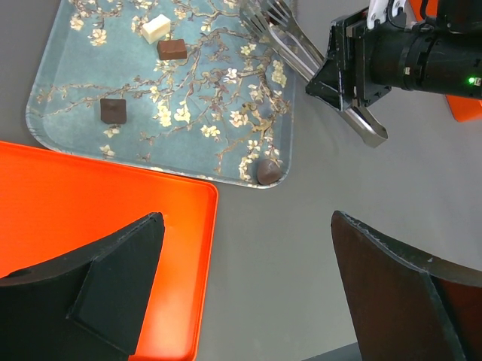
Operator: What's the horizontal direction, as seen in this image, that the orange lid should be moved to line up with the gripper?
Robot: right
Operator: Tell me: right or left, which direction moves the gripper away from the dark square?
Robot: right
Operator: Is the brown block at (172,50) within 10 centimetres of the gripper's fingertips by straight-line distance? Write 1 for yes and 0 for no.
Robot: 0
